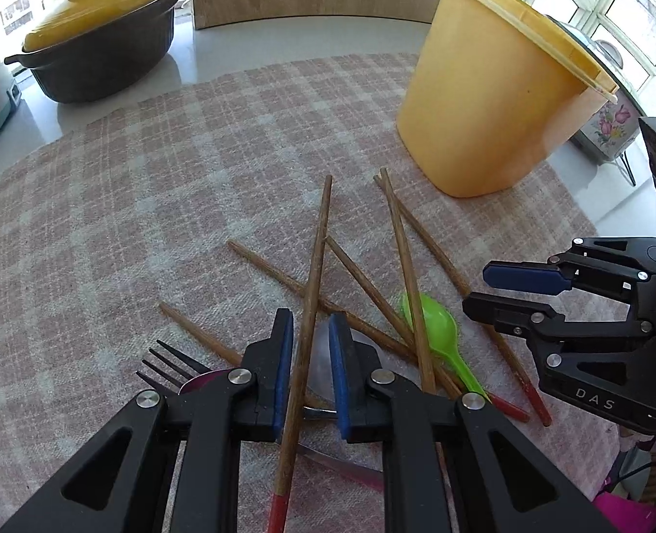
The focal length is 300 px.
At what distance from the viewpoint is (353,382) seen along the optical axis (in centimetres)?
8.0

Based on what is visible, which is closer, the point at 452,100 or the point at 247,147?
the point at 452,100

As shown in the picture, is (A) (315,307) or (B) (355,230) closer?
(A) (315,307)

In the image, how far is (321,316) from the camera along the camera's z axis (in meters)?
0.153

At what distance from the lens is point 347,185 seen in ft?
0.616

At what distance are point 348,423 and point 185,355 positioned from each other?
0.093 metres

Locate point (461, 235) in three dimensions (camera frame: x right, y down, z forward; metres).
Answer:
(0.094, -0.021, 0.194)

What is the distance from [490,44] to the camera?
0.102m

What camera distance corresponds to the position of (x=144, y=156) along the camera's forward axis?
164mm

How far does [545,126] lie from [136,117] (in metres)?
0.280

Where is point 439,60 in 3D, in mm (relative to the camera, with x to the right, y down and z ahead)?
(71, -123, 141)

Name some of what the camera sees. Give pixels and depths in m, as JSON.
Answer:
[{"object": "checked cloth", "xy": [113, 208], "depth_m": 0.147}, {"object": "red-tipped wooden chopstick", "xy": [307, 320], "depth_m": 0.145}]

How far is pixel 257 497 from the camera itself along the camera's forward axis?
111mm

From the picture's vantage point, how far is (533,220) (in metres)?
0.222

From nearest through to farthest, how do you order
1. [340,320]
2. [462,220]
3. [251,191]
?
[340,320], [251,191], [462,220]

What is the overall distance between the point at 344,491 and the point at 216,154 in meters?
0.211

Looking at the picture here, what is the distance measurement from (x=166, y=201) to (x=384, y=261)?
13.4 centimetres

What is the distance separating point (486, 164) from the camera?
16.5cm
